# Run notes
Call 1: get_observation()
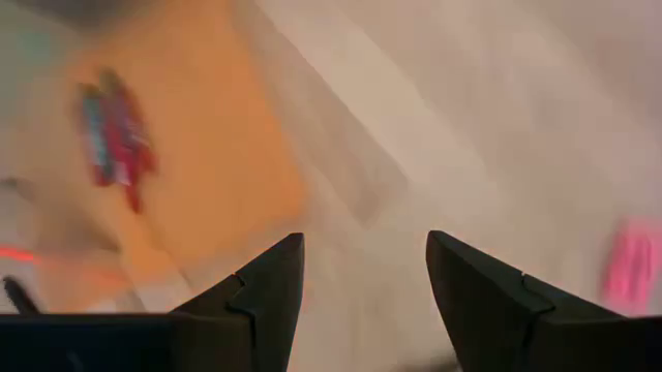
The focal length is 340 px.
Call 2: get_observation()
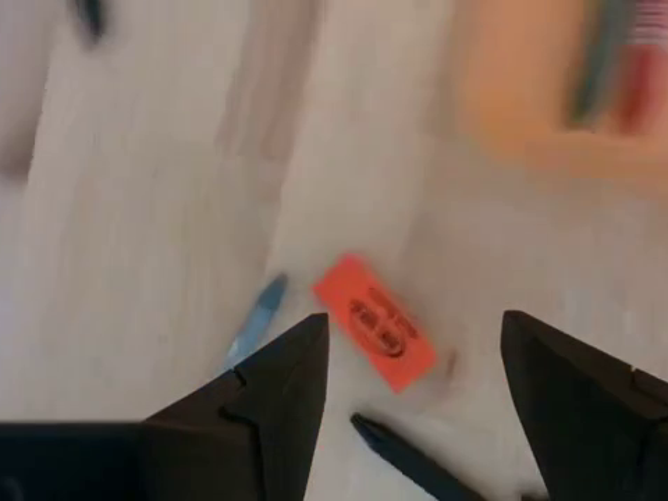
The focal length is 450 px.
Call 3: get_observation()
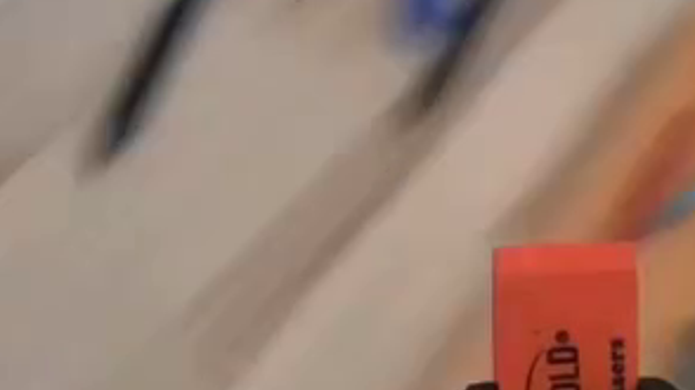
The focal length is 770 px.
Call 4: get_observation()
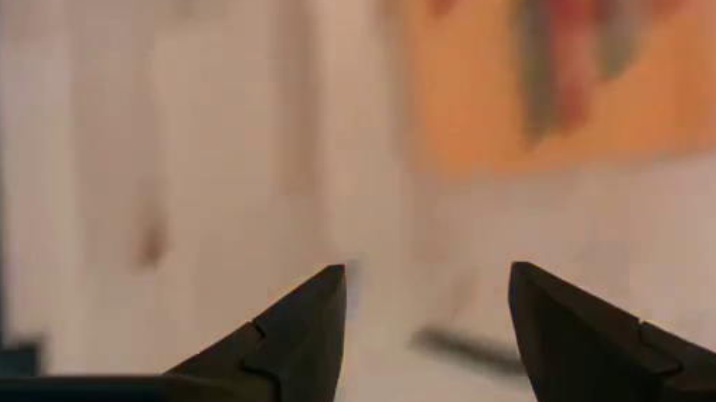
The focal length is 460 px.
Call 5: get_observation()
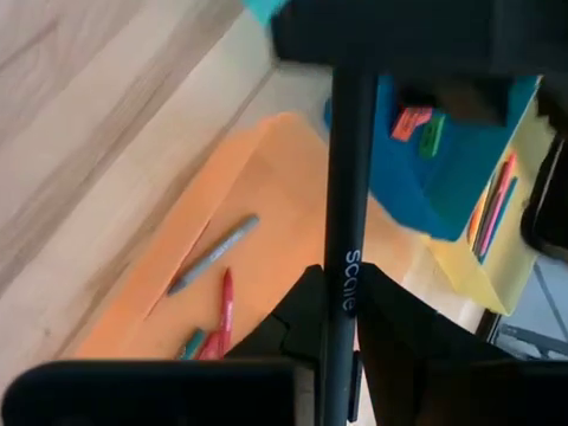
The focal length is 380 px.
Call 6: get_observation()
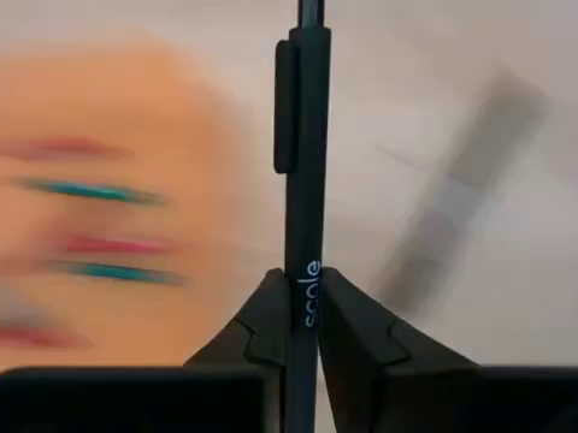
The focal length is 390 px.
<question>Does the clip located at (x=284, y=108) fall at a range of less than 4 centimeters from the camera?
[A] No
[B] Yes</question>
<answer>A</answer>
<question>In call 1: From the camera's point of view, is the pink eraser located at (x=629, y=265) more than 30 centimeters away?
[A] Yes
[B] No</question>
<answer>B</answer>
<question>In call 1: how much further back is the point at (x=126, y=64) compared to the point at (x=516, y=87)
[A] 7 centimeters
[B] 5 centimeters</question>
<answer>A</answer>
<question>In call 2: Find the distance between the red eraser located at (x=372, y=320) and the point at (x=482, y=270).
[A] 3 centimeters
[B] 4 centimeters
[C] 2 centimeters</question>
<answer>B</answer>
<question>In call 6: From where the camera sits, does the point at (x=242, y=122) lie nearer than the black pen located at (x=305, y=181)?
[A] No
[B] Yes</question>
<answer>A</answer>
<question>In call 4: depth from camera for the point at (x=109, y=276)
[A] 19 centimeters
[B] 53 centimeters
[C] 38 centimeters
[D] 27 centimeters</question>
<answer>D</answer>
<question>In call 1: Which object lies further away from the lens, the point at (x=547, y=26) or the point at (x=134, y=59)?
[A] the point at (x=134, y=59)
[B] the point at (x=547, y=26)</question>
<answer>A</answer>
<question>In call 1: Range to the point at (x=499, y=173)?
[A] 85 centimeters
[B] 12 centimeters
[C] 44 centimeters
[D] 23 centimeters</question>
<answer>D</answer>
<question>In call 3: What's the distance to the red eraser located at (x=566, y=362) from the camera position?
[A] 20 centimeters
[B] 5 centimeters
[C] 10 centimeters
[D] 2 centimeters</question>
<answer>C</answer>
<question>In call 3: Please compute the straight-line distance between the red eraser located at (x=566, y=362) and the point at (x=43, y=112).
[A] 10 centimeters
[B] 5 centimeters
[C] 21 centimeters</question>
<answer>C</answer>
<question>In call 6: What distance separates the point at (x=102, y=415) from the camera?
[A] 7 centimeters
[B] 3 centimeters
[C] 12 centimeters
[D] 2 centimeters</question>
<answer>B</answer>
